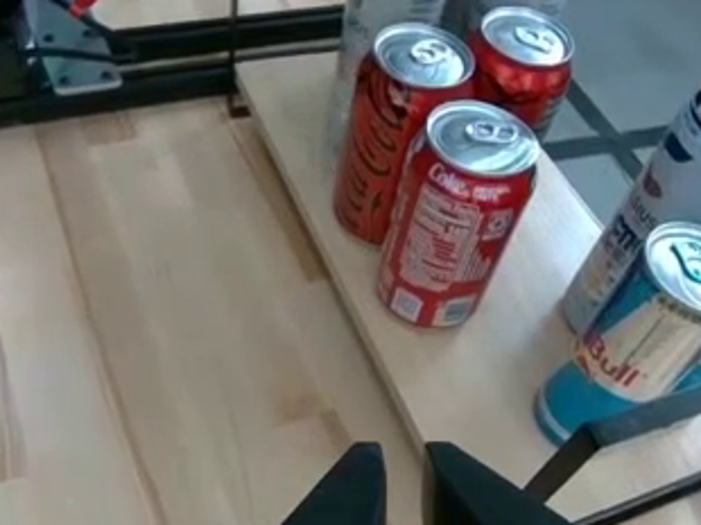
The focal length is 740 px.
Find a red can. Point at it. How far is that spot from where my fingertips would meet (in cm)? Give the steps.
Where the fingertips would meet: pixel (416, 478), depth ≈ 10.9 cm
Red can: pixel (412, 75), depth ≈ 37.7 cm
Ahead = object depth − fingertip depth = 37.7 − 10.9 = 26.8 cm
Right of the fingertips ≈ 2.4 cm
Down from the fingertips ≈ -16.1 cm
Distance = √(ahead² + right² + down²) = √(26.8² + 2.4² + (-16.1)²) = 31.4 cm
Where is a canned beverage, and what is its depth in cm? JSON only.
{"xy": [690, 290], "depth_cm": 30.8}
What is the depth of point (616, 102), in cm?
211.2
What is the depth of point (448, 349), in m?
0.438
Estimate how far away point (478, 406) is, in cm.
41.8
